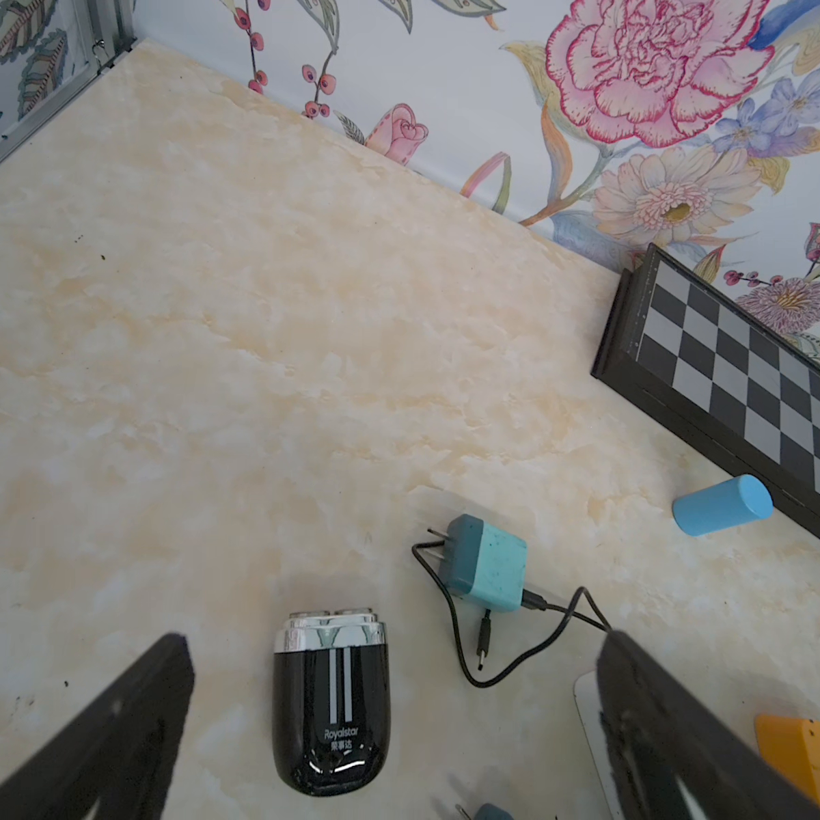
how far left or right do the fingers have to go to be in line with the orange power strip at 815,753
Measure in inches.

9.9 in to the right

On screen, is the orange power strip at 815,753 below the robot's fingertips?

Yes

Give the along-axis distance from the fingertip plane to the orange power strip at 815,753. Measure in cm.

9.5 cm

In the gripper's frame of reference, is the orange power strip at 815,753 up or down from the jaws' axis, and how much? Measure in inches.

8.5 in down

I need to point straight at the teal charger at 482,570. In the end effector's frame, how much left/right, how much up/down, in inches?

1.9 in to the right; 4.4 in down

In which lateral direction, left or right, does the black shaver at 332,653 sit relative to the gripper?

Left

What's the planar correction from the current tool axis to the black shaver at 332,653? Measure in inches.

1.2 in to the left; 4.3 in down

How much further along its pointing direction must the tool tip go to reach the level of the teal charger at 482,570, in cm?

13.1 cm

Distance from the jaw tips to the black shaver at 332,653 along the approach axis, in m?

0.080 m

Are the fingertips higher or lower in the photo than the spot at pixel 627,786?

Higher

